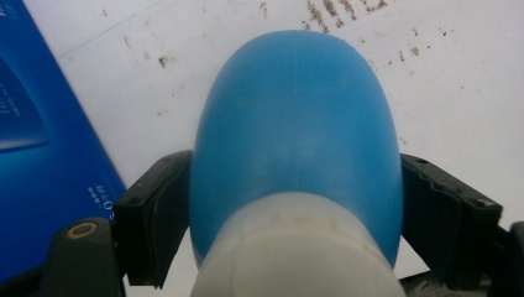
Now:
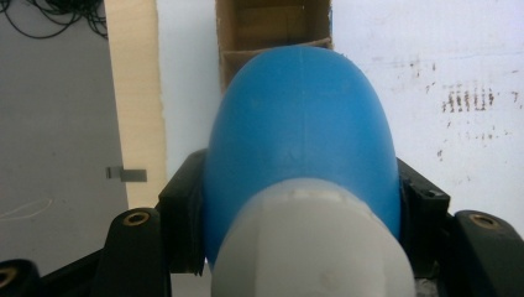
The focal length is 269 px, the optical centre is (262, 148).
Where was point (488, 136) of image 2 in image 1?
[412, 52]
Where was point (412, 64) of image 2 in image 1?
out of view
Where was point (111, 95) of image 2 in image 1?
hidden
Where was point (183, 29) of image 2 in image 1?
out of view
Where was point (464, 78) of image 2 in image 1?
out of view
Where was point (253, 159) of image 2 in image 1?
moved
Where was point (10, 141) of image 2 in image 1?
out of view
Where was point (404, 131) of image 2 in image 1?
hidden
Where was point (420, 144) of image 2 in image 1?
hidden
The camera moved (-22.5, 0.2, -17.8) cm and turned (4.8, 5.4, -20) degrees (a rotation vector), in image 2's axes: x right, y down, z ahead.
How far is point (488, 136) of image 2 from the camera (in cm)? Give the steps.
Same point in image 1: (412, 52)
Lens distortion: small
With the camera's turn undone = (412, 52) rotated by (-4.8, -5.4, 20) degrees = (397, 129)
Shift in x = 397 - 488 = -91 px
Pixels from centre = 397 - 262 = 135 px
Depth = (focal length * move right - pixels from centre * move ahead) / shift = (269 * (-22.5) - 135 * (-17.8)) / (-91) = (-6052.5 - (-2403)) / (-91) = -3649.5 / (-91) = 40.1 cm
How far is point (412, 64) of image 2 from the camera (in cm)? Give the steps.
Same point in image 1: out of view, so can't triangulate
Estimated depth ≈ 38.4 cm
